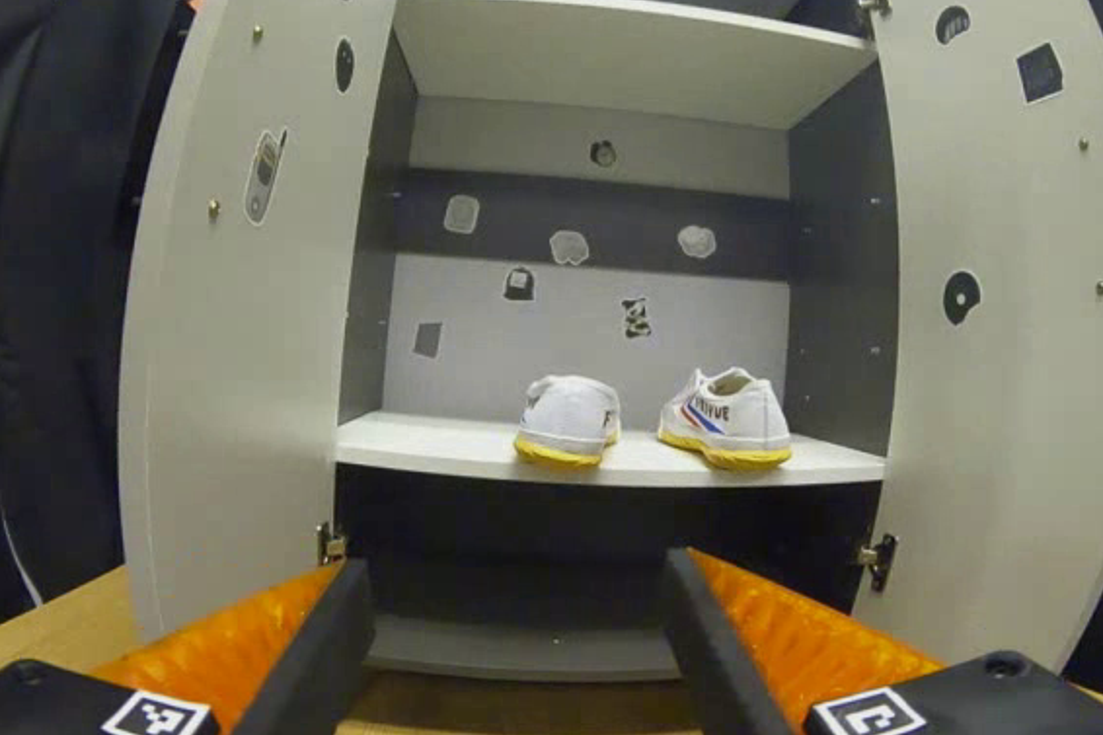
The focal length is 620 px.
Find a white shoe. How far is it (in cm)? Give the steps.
Position in the image: (573, 410)
Opposite edges: (525, 410), (618, 433)
Span in pixels = √((618 - 525)² + (433 - 410)²) = 96 px
Actual span ≈ 7.1 cm
Distance = focal length · actual span / span in pixels = 620 · 7.1 / 96 = 45.9 cm
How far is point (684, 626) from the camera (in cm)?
11.8
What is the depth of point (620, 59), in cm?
61.0
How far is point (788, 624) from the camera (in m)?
0.101
